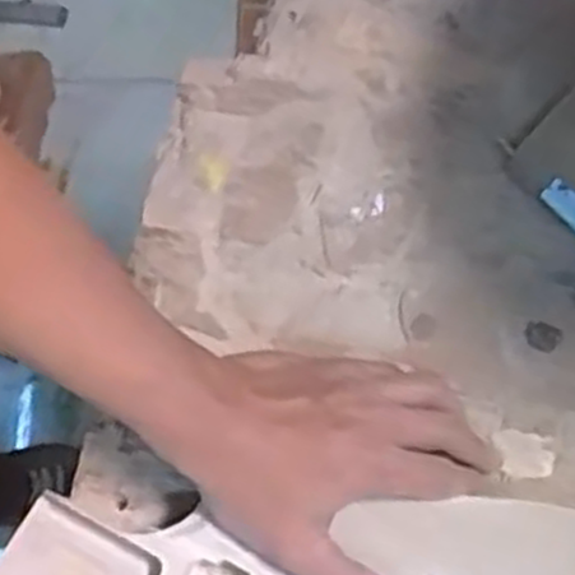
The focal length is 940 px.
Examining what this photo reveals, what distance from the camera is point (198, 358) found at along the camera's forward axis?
18.36 inches

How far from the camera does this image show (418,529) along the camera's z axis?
498mm

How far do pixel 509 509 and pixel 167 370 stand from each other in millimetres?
198

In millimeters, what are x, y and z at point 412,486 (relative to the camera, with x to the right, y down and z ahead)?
(65, 101, 493)

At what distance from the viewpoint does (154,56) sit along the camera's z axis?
4.886 feet

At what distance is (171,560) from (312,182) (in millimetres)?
240

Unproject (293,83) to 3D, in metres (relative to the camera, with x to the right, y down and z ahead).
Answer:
(0.004, -0.135, 0.618)

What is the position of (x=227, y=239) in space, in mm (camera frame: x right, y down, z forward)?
(-37, -31, 596)

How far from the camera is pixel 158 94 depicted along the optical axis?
147.9 cm

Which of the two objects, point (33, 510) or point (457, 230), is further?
point (457, 230)

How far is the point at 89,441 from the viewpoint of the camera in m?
0.561

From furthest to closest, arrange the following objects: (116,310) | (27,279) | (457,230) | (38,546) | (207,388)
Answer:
(457,230), (38,546), (207,388), (116,310), (27,279)

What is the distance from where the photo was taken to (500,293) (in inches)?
22.85

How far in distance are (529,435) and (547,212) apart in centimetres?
13.8

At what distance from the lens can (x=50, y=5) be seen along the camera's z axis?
1.475 meters

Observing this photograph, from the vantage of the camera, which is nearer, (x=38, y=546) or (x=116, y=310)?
(x=116, y=310)

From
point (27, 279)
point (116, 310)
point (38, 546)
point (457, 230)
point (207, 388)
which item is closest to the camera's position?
point (27, 279)

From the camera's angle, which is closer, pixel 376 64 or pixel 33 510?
pixel 33 510

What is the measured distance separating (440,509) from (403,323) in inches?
4.76

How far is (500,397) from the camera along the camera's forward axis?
0.556 meters

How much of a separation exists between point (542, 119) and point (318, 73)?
152 millimetres

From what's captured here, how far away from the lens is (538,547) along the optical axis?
492 mm

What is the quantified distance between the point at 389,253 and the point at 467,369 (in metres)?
0.087
